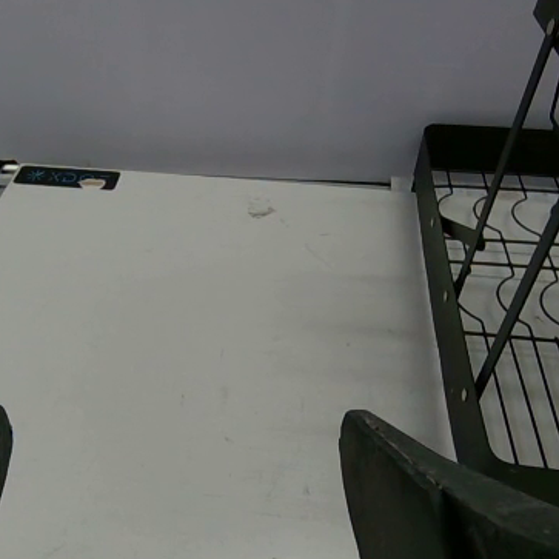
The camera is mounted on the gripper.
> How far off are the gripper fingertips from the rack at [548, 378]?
roughly 396 mm
